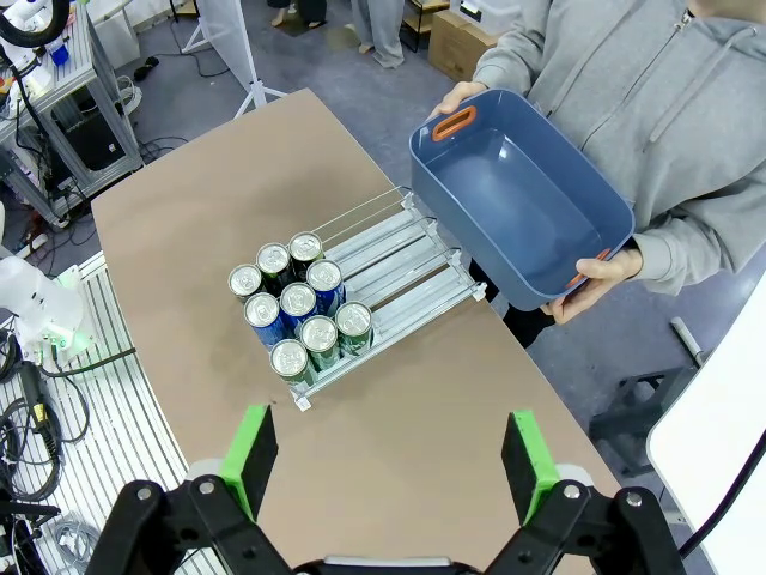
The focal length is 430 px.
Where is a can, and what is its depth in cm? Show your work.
Position in the image: (317, 332)
Endpoints: (307, 349), (336, 334)
Span in pixels = √((336 - 307)² + (349 - 334)²) = 33 px
Actual span ≈ 4.6 cm
Distance from the camera = focal length × actual span / span in pixels = 430 × 4.6 / 33 = 59.9 cm
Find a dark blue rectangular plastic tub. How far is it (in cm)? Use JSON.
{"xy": [498, 174], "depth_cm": 61.7}
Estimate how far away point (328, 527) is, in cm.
61.0
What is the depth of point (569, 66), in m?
0.502
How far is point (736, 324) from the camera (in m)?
0.778
